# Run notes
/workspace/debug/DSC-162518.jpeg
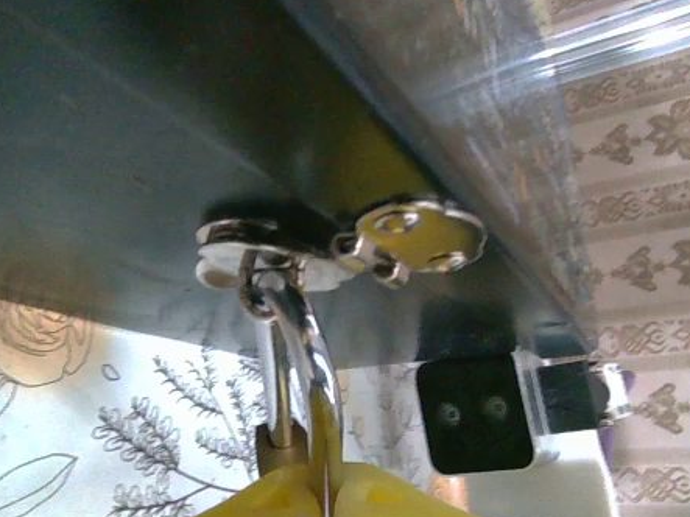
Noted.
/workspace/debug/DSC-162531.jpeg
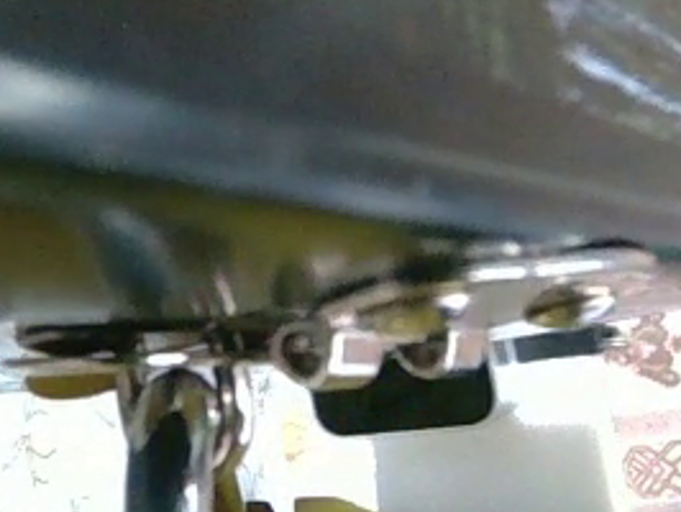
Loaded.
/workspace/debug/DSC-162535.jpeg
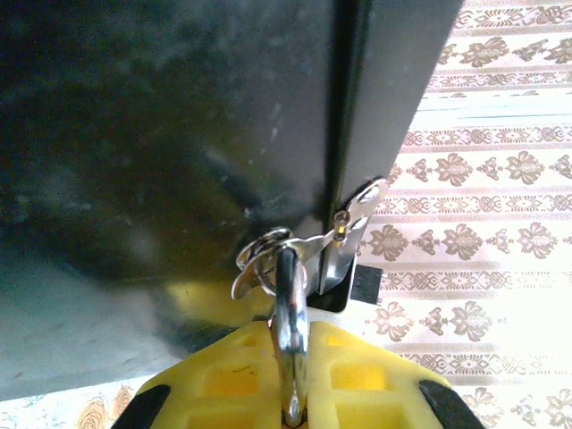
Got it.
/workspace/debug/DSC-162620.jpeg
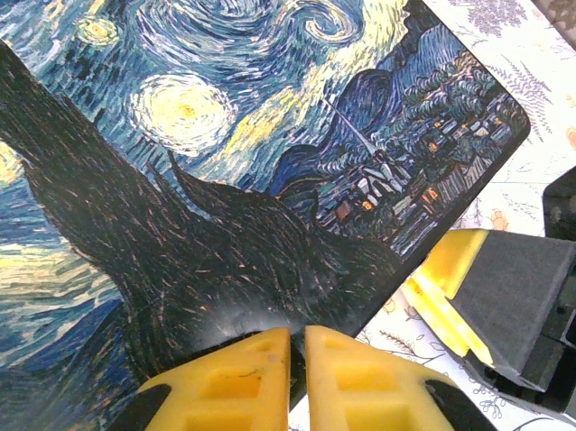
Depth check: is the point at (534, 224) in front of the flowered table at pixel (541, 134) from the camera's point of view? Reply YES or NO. YES
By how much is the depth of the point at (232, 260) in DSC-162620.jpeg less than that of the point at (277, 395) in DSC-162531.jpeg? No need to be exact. 21 cm
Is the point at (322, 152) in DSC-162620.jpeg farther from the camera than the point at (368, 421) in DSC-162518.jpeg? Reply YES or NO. NO
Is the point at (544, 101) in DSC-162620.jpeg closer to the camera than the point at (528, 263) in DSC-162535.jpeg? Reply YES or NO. YES
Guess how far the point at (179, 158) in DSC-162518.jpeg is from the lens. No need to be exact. 6 cm
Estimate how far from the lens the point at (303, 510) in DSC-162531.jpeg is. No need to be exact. 9 cm
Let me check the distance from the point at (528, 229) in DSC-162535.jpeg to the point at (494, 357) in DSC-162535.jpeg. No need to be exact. 24 cm
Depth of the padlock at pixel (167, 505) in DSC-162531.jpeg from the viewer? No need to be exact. 6 cm
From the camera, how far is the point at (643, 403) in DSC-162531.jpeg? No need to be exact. 63 cm
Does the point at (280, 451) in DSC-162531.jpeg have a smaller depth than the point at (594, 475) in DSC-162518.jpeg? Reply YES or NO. NO
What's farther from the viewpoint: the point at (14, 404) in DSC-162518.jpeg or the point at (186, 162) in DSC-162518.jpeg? the point at (14, 404) in DSC-162518.jpeg
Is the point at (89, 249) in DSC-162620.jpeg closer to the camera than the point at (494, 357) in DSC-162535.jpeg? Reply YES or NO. YES
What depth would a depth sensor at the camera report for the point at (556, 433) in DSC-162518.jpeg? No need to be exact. 20 cm
